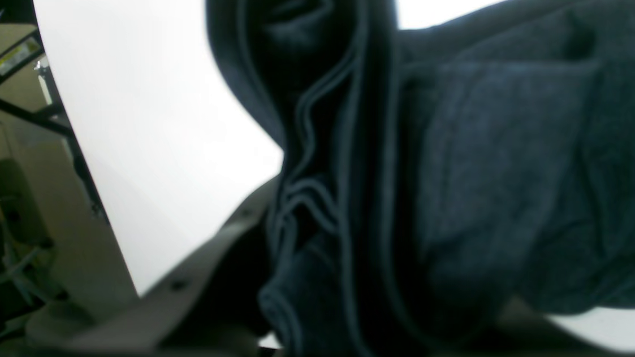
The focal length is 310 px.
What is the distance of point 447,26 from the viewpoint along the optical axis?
0.130m

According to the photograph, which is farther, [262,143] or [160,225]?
[160,225]

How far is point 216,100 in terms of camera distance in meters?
0.217

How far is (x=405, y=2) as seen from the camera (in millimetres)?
146

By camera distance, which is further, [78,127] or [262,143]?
[78,127]

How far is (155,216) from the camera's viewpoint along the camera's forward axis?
0.284m

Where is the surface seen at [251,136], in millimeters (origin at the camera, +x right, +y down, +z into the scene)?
(-44, -28, 210)

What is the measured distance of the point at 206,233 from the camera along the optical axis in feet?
0.839

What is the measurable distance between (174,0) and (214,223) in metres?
0.160

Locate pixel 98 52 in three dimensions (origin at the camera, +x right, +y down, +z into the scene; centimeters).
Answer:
(-18.2, -10.5, 26.7)

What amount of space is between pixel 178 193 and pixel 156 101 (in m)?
0.074

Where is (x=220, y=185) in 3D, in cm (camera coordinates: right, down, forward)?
(-7.2, 0.6, 23.5)

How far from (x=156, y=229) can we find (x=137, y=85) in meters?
0.126

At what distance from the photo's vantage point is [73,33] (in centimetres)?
27.7

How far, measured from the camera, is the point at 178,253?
0.281m

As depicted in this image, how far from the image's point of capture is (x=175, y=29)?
221 mm

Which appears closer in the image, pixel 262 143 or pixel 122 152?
pixel 262 143

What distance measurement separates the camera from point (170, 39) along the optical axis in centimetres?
22.5

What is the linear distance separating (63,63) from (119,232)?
0.549 ft

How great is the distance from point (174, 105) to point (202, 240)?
0.360 feet

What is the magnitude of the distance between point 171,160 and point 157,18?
0.103 m
